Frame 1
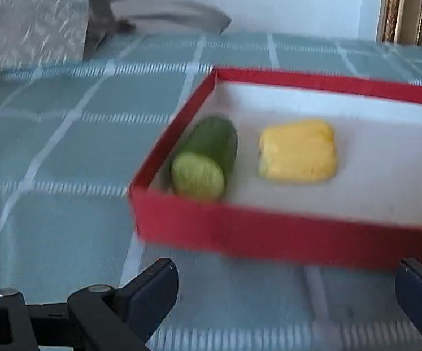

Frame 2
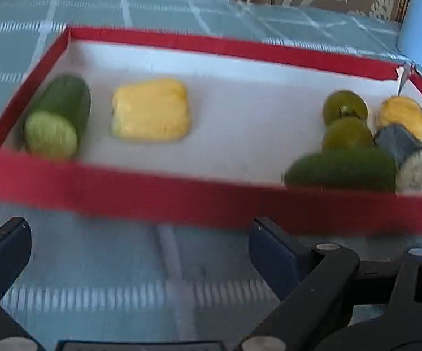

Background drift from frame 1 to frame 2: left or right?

left

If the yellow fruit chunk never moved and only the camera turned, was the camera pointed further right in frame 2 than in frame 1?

yes

